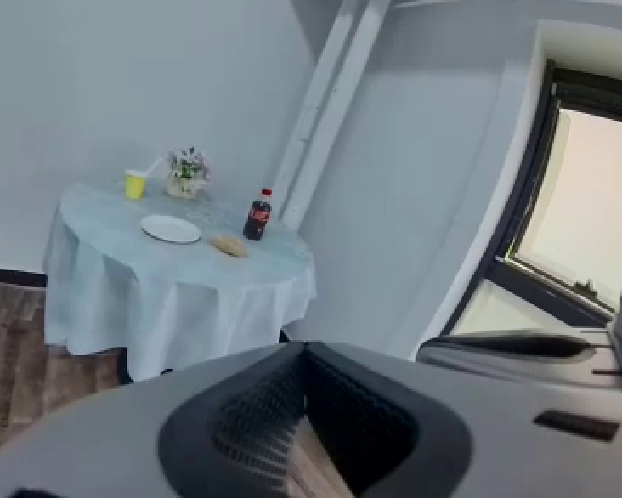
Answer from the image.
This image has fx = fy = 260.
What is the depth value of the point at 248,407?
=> The camera is 0.072 m from the point at 248,407.
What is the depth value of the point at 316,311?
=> The camera is 1.220 m from the point at 316,311.
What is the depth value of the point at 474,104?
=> The camera is 0.737 m from the point at 474,104.
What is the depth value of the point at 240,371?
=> The camera is 0.086 m from the point at 240,371.
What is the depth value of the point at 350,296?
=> The camera is 1.082 m from the point at 350,296.
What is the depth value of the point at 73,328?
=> The camera is 0.426 m from the point at 73,328.
